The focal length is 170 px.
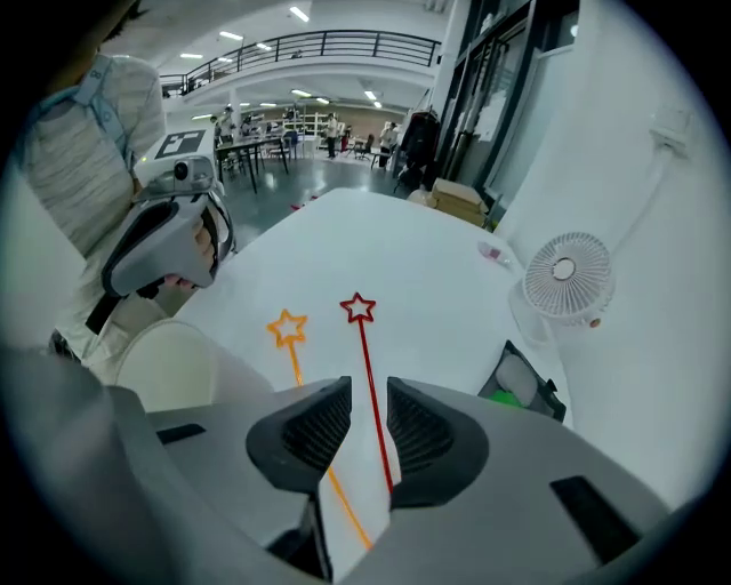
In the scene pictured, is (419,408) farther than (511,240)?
No

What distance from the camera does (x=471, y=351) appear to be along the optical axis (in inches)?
7.69

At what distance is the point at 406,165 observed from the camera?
2.665 metres

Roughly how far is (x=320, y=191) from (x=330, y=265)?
2.647 meters

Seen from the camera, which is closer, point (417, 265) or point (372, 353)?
point (372, 353)

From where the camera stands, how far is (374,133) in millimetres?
3651

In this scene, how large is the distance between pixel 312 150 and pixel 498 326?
511.8 cm

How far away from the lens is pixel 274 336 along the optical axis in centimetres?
16.6

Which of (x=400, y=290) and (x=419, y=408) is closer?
(x=419, y=408)

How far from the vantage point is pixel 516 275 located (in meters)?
0.342

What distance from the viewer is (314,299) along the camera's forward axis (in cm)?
20.6

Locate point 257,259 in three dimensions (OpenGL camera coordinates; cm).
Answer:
(-16.7, 5.0, -23.1)

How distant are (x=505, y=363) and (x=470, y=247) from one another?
294 millimetres

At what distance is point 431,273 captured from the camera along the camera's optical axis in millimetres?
280

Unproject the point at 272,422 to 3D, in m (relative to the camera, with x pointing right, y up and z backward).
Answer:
(-0.037, -0.049, -0.052)

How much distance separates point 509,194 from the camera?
0.837 meters

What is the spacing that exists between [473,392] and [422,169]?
338.7 centimetres

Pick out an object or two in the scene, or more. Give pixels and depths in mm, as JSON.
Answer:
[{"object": "red star stick", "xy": [366, 347], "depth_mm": 179}]
